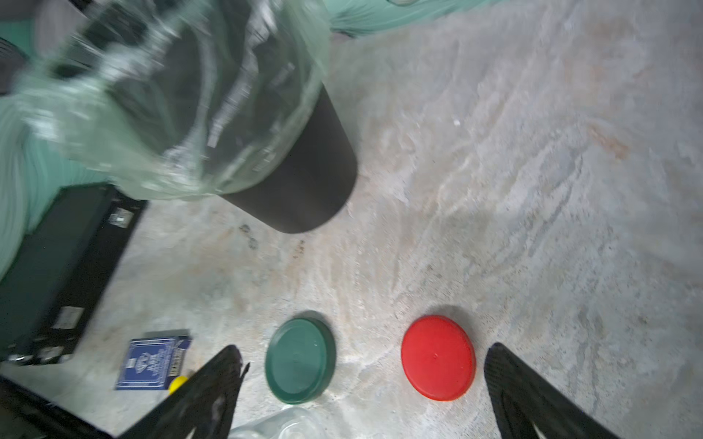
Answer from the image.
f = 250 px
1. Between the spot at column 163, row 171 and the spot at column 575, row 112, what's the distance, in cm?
It comes to 45.3 centimetres.
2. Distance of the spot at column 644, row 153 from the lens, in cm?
Looks like 27.1 centimetres.
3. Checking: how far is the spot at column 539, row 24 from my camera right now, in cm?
Roughly 38.5 centimetres from the viewpoint.
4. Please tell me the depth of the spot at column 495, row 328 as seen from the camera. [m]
The spot at column 495, row 328 sits about 0.248 metres away.
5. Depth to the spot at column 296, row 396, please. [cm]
It's roughly 26.0 centimetres from the lens.
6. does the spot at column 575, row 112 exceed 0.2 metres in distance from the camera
Yes.
